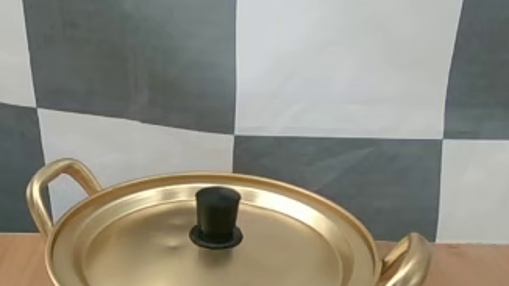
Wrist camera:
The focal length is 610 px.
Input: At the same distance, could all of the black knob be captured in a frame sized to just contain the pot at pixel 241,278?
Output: yes
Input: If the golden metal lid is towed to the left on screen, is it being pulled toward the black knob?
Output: no
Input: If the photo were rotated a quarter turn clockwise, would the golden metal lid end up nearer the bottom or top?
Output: top
